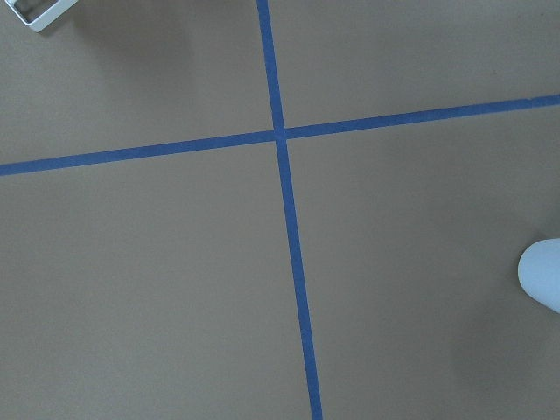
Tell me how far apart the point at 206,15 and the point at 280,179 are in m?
0.16

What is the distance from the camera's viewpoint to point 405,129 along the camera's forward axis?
1.216 ft

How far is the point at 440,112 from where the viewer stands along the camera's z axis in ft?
1.22

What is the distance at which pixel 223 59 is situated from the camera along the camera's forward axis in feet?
1.20

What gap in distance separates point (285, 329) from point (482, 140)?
0.25 meters

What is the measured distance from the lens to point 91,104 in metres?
0.36

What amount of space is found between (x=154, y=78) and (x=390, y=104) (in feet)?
0.70

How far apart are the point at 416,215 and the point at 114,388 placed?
1.038ft

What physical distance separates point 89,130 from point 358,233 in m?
0.26

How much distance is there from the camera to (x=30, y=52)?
36.0 cm

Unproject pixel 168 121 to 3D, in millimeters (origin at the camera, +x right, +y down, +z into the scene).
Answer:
(-100, -82, 365)

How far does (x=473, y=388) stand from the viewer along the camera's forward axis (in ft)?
1.24

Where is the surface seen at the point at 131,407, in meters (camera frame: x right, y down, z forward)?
(-0.135, 0.177, 0.369)

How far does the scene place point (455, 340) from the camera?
376 mm

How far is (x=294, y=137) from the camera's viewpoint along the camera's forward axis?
0.37 m

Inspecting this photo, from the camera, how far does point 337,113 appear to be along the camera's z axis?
0.37m

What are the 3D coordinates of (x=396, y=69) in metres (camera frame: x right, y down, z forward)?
(0.105, -0.129, 0.369)

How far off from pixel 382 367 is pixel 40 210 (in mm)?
341
